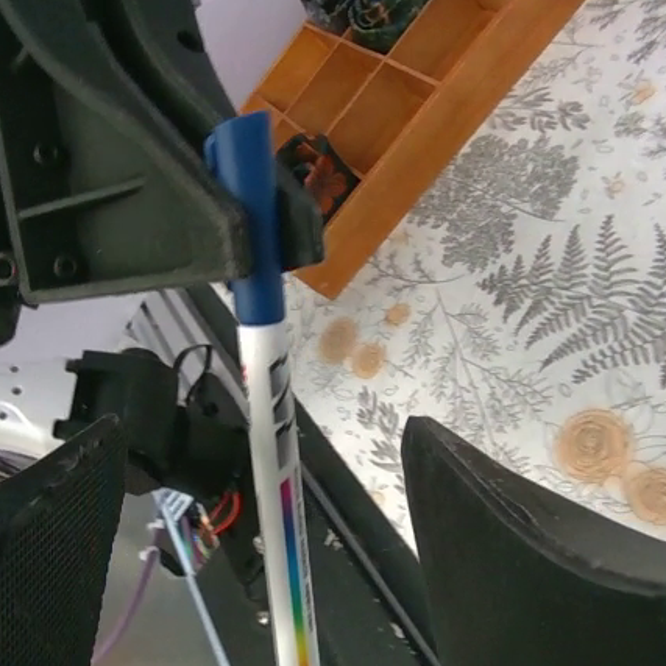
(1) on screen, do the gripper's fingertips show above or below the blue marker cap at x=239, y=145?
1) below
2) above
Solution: 1)
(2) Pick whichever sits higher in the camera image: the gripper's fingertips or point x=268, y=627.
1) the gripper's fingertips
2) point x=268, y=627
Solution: 1)
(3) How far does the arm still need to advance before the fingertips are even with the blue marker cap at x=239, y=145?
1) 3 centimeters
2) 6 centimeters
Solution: 1)
